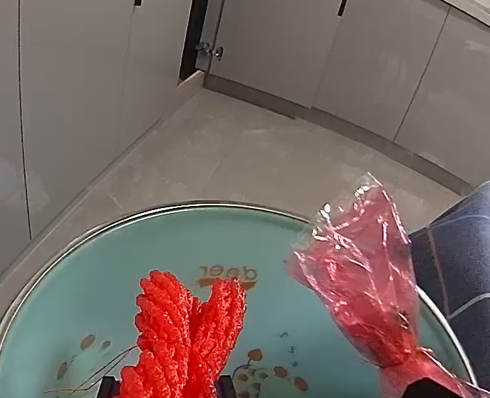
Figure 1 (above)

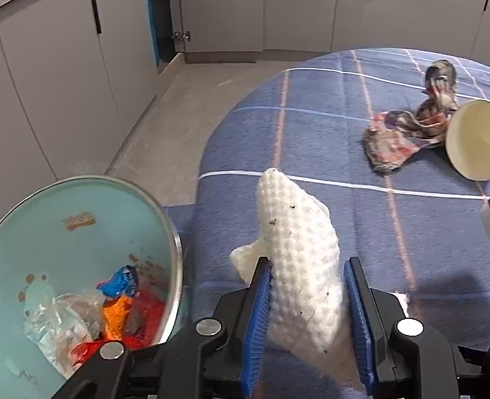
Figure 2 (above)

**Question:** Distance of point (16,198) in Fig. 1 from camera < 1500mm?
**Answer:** Yes

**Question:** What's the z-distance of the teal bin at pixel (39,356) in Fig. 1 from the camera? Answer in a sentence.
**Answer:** That's 166mm.

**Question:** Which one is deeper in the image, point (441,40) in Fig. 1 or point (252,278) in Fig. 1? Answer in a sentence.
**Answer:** Point (441,40) in Fig. 1 sits farther back.

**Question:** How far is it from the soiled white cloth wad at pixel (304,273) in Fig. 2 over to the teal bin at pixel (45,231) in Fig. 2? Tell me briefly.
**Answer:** ~302mm

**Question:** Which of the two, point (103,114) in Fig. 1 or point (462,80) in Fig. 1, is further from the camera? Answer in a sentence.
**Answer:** Point (462,80) in Fig. 1 sits farther back.

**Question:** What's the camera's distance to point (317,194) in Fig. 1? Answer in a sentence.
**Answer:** I'd say 1448mm.

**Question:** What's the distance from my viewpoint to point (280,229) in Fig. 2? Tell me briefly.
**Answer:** Looks like 117mm.

